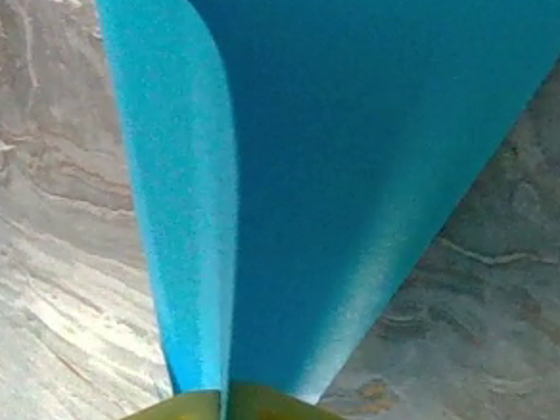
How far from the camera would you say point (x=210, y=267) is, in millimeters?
Around 133 millimeters

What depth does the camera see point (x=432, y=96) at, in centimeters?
Around 8.8 centimeters

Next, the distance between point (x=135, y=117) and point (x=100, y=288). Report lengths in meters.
Around 0.078 meters

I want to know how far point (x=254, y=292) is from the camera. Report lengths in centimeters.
Around 12.0 centimeters

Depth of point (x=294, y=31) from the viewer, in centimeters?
Around 9.4 centimeters

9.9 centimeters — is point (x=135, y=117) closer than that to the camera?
No

